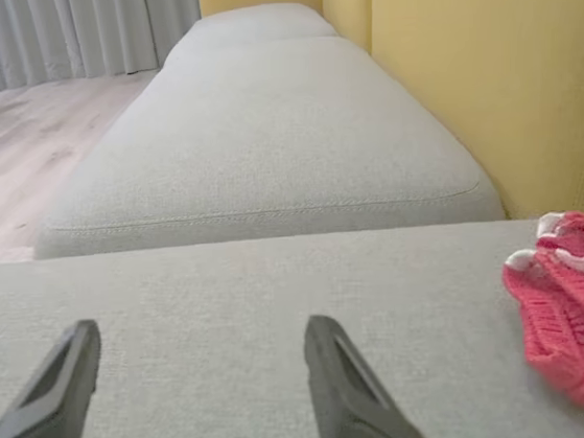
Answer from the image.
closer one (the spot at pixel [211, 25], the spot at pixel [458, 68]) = The spot at pixel [458, 68]
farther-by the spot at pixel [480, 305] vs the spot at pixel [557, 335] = 64 mm
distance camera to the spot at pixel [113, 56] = 3523 mm
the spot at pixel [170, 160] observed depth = 673 mm
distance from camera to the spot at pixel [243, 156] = 661 mm
